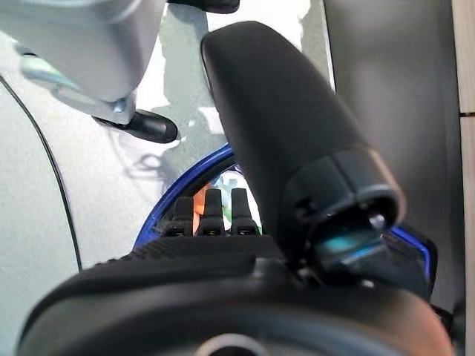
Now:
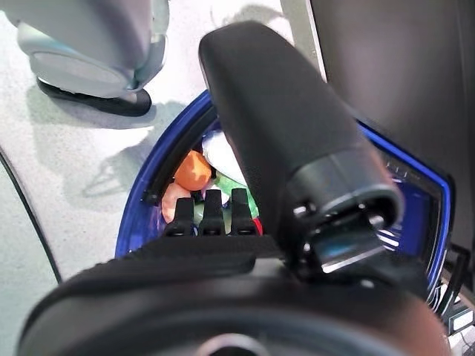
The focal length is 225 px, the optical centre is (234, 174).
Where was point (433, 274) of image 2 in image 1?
hidden
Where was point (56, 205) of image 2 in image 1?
[88, 209]
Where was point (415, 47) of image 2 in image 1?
[413, 117]
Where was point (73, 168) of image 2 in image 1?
[106, 181]
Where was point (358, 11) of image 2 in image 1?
[369, 73]
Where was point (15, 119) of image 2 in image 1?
[68, 138]
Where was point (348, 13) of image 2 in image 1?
[361, 73]
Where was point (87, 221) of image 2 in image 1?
[111, 226]
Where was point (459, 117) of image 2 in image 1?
[445, 188]
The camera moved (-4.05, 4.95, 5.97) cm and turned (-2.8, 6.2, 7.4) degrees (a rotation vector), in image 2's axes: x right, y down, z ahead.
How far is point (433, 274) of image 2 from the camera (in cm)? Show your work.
Same point in image 1: hidden, so can't triangulate
Depth by eye ≈ 34.7 cm
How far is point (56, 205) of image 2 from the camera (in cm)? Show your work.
Same point in image 1: (88, 209)
Lens distortion: small
Without the rotation = (88, 209) rotated by (2.8, -6.2, -7.4) degrees = (58, 222)
Parallax in y = 222 - 205 = 17 px
Pixels from centre = 222 - 174 = 48 px
Depth = (focal length * move down - pixels from centre * move ahead) / parallax = (225 * 4.95 - 48 * 5.97) / 17 = (1113.75 - 286.56) / 17 = 827.19 / 17 = 48.7 cm
